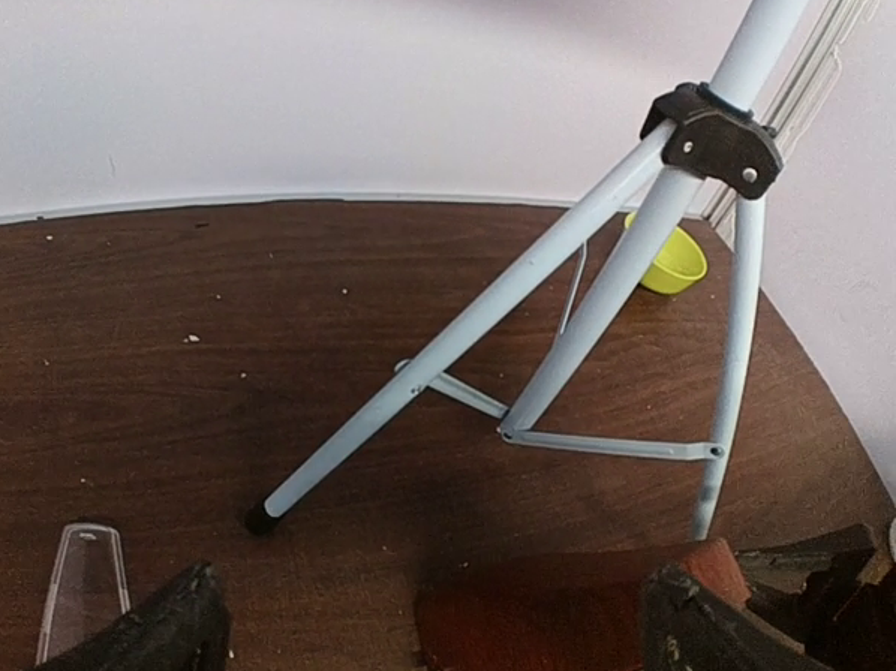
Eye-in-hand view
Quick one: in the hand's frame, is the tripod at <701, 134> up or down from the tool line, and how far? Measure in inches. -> up 3.6in
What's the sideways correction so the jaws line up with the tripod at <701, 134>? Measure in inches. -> right 3.9in
